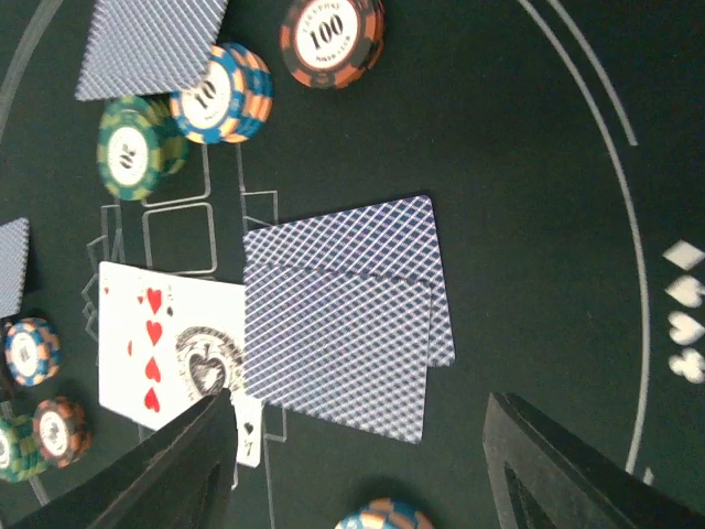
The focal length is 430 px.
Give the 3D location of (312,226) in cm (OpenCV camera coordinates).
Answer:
(-1.5, -1.6, 17.7)

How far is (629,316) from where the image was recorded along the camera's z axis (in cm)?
13.1

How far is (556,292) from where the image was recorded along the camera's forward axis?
140 mm

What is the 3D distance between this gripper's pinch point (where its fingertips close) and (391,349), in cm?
7.2

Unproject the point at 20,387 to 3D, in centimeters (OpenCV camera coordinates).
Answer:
(-22.1, 8.2, 28.7)

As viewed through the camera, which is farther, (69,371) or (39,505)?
(39,505)

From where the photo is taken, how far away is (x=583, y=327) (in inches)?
5.39

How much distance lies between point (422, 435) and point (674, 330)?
0.296 ft

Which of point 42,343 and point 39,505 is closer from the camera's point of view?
point 42,343

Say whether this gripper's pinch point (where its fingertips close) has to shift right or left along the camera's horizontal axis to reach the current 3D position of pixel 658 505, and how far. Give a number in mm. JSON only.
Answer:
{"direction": "right", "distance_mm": 35}

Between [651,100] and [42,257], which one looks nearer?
[651,100]

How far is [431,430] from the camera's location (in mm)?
162

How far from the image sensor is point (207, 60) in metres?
0.18

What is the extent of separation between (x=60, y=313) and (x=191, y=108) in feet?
0.54

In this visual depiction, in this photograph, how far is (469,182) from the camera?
0.15 metres

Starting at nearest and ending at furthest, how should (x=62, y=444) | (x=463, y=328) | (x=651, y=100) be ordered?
(x=651, y=100) → (x=463, y=328) → (x=62, y=444)

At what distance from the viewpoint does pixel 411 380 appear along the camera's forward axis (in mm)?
163

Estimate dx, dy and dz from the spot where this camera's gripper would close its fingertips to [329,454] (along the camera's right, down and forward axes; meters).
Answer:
(-0.010, 0.047, 0.087)

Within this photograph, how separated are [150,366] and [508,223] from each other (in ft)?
0.63

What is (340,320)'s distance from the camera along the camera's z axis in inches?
6.86

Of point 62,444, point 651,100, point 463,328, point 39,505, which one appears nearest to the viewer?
point 651,100

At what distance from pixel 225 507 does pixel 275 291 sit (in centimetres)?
10.6

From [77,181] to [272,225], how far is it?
138 mm

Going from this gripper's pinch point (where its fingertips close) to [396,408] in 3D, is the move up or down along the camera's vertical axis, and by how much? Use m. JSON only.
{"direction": "down", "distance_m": 0.022}

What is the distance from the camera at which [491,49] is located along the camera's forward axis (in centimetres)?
14.3

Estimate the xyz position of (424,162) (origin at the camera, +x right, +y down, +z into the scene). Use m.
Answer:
(0.028, -0.037, 0.156)

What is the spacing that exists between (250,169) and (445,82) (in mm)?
89
